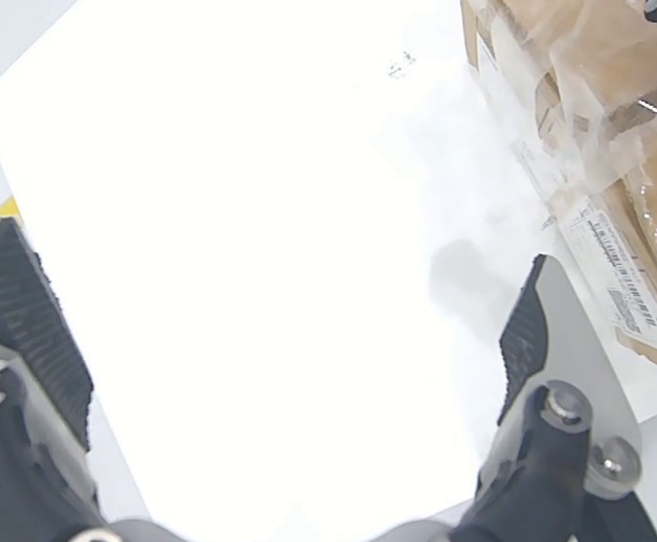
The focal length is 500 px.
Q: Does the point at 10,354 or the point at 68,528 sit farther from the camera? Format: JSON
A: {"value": "point at 10,354"}
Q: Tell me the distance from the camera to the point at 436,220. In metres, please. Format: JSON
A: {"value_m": 0.398}
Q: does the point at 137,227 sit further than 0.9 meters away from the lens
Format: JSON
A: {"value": false}
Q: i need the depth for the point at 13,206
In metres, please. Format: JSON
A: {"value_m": 1.293}
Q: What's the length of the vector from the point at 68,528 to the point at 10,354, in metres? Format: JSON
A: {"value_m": 0.038}
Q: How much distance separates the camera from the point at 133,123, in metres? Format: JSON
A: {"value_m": 0.471}
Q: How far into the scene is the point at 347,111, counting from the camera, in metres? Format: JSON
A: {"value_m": 0.415}
